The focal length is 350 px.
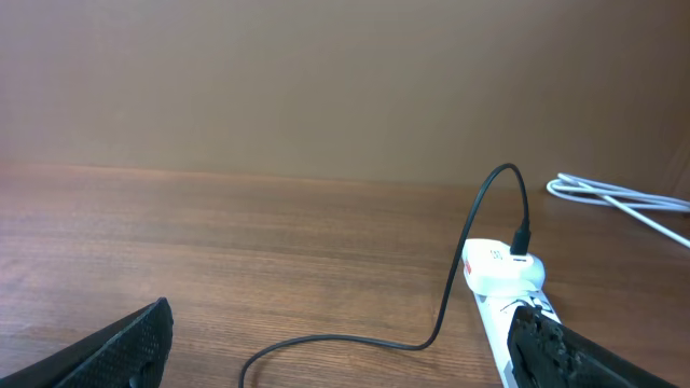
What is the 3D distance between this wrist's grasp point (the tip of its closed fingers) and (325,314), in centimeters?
26.6

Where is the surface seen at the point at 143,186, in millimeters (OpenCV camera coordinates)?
(-339, -11, 596)

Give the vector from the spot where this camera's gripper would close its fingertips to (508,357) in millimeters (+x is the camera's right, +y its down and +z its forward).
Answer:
(135, 98, 185)

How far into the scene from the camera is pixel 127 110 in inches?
24.47

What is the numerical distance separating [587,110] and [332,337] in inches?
21.42

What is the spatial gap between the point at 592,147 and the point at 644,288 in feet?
0.92

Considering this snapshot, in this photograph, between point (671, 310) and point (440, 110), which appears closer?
point (671, 310)

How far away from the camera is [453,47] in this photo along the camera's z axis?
1.761 ft

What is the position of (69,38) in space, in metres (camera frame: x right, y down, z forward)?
(-0.450, -0.257, 0.573)

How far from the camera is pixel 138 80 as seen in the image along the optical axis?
596mm

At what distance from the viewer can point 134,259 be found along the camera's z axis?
0.42 metres

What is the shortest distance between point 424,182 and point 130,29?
1.820 ft

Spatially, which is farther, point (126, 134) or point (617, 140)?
point (126, 134)

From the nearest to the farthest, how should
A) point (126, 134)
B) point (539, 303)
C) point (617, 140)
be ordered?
point (539, 303)
point (617, 140)
point (126, 134)

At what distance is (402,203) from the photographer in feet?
1.85

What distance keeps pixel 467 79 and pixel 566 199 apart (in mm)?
270

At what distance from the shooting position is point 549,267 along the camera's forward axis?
423 millimetres

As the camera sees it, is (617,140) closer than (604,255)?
No

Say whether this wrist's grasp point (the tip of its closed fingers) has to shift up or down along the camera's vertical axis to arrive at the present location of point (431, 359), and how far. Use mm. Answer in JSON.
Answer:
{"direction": "down", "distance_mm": 110}

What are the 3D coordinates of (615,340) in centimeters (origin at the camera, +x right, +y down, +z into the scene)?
(25.8, 13.9, 32.6)

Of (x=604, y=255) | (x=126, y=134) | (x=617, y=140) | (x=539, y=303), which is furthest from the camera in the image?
(x=126, y=134)

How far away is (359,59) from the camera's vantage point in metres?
0.56

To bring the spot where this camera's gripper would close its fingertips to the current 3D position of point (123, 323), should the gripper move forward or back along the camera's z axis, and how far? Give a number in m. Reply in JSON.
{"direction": "back", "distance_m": 0.018}

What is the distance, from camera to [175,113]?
24.31 inches

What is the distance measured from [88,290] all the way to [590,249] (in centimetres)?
60.8

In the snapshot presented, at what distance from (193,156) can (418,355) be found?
0.53 m

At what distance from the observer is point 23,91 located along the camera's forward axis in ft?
2.03
